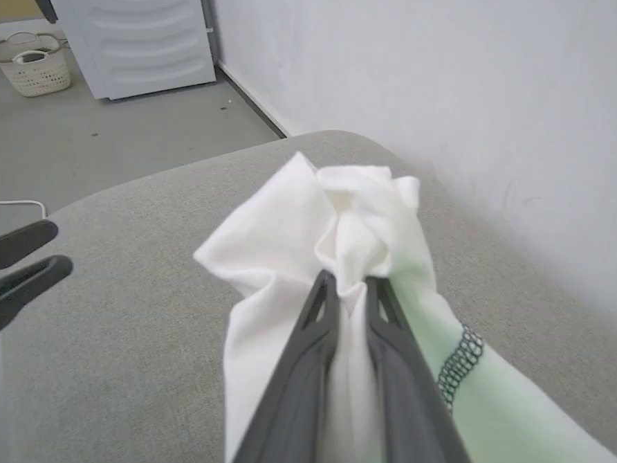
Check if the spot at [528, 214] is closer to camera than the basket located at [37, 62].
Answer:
yes
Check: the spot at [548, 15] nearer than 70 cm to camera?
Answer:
yes
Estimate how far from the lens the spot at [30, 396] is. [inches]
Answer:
It's about 11 in away.
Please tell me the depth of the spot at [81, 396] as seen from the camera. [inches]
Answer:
Estimated at 11 in.
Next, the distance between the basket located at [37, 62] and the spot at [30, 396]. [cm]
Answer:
About 151 cm apart.
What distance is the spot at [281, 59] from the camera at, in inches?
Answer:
About 40 in from the camera.
